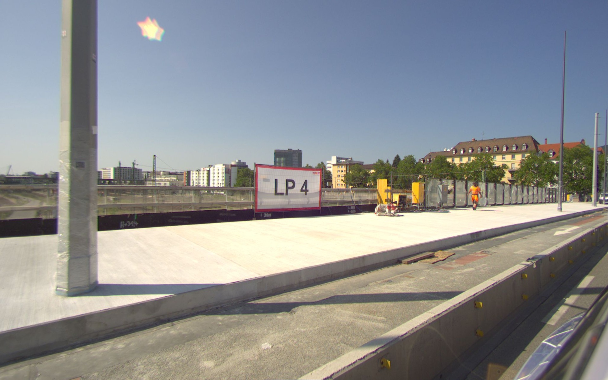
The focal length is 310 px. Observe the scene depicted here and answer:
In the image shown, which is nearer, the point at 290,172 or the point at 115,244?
the point at 115,244

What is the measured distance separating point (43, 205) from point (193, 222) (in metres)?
3.87

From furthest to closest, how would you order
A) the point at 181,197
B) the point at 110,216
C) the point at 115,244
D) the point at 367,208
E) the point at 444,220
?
the point at 367,208 > the point at 444,220 > the point at 181,197 > the point at 110,216 > the point at 115,244

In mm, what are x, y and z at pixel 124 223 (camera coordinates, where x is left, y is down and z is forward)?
(5033, 1016, 9036)

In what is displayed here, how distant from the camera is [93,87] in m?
3.91

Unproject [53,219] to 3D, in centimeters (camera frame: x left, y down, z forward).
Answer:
(624, 80, 796)

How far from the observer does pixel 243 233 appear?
26.4 feet

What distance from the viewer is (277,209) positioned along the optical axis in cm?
1246

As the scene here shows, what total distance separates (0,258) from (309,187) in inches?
387

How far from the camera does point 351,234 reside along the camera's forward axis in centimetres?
839

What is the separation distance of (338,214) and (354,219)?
7.68ft

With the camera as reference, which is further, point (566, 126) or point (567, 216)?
point (566, 126)

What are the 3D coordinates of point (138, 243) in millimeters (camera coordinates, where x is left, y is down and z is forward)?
(3412, 1158, 6656)

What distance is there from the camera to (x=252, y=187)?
38.4 ft

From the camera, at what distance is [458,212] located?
54.2 feet

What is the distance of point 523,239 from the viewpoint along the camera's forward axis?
368 inches

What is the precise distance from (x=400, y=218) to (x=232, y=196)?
6629 mm

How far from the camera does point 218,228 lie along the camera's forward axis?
8.65 m

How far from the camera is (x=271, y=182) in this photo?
478 inches

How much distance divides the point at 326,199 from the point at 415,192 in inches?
206

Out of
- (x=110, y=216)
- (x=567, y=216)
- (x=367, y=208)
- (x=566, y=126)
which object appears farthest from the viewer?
(x=566, y=126)

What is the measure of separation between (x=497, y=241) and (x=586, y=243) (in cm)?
257

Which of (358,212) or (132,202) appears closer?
(132,202)
